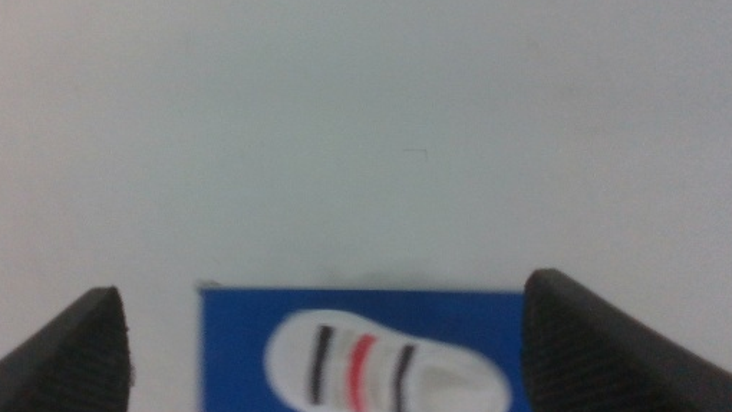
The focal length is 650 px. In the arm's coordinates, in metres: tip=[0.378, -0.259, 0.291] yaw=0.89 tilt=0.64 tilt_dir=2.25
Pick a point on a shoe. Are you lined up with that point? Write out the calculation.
Shoe: at (376, 371)
Going straight down, the gripper lands at: (258, 335)
Offset right in the image ≈ 0.063 m
Offset up in the image ≈ -0.020 m
Image right, in the arm's axes = (cos(yaw), sin(yaw)) = (cos(0.89), sin(0.89)) = (0.629, 0.777)
Image up, in the arm's axes = (-sin(yaw), cos(yaw)) = (-0.777, 0.629)
Move = offset right * image right + offset up * image up = 0.063 * (0.629, 0.777) + (-0.020) * (-0.777, 0.629) = (0.055, 0.036) m
New position = tip + move = (0.378, -0.259) + (0.055, 0.036) = (0.433, -0.223) m
Distance to move = sqrt(0.055^2 + 0.036^2) = 0.066 m
Lined up (within 0.02 m)? 0.066 >= 0.02, so no
